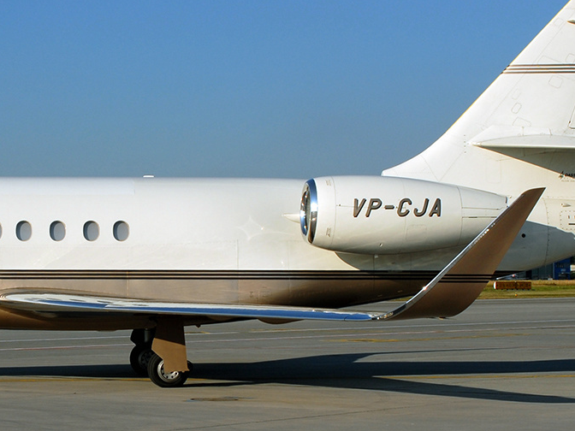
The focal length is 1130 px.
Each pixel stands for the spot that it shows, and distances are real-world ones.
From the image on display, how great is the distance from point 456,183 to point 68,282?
24.6 ft

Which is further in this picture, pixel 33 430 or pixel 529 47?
pixel 529 47

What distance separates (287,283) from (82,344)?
1072 centimetres

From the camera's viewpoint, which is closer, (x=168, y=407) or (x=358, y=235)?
(x=168, y=407)

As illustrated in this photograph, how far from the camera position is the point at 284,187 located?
68.7ft

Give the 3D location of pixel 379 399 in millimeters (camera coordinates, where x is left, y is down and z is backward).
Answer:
(-1451, 2939, -18267)

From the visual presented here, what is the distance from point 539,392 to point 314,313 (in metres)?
4.58

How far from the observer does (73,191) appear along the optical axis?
19832mm

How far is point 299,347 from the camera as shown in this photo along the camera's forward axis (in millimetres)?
28821

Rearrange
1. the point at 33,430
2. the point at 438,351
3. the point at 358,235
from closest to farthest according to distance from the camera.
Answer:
1. the point at 33,430
2. the point at 358,235
3. the point at 438,351

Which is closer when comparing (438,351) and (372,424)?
(372,424)

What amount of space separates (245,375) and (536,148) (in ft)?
22.5

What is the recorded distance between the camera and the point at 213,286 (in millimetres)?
19869

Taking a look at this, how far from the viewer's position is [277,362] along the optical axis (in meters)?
24.8

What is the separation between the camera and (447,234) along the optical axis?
20357 mm

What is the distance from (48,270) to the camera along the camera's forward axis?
756 inches

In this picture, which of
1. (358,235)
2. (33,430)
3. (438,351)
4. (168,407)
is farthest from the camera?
(438,351)

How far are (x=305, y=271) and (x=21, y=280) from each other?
198 inches

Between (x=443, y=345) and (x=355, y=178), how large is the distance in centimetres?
1137

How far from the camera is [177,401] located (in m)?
17.5

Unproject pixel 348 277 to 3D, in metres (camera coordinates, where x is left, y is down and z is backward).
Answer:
(-1.08, 1.11, -20.48)

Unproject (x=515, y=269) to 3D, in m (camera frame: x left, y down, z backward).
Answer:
(-4.16, 1.01, -21.53)

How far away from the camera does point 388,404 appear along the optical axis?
58.1ft
